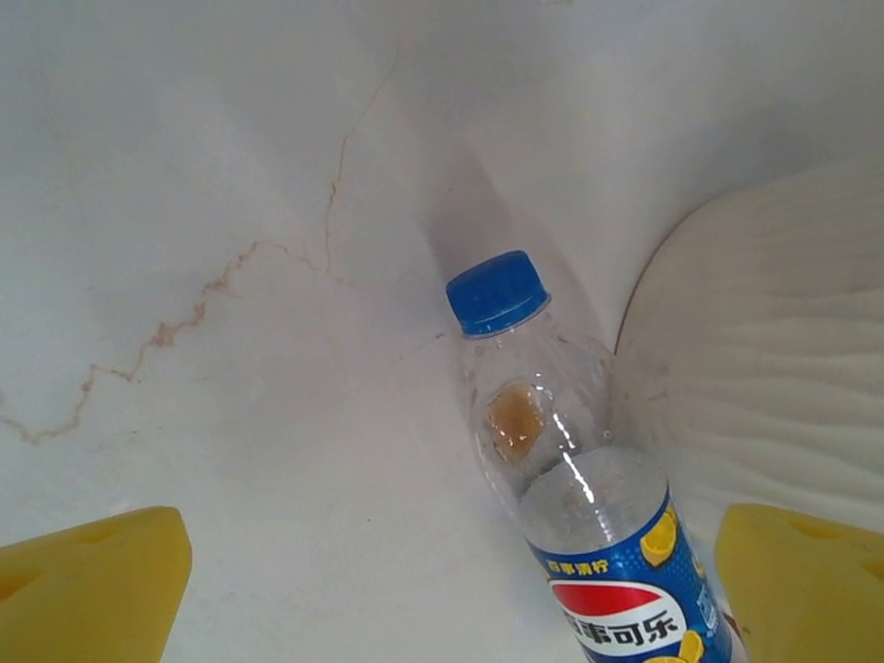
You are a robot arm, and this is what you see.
Which way, right or left, should the robot turn its wrist to bring the blue-labelled bottle at (665, 618) to the middle of the picture?

right

If someone who confuses left with right were asked to point at the object on the right here, which would they point at, the blue cap at (495, 296) or the blue-labelled bottle at (665, 618)?

the blue cap

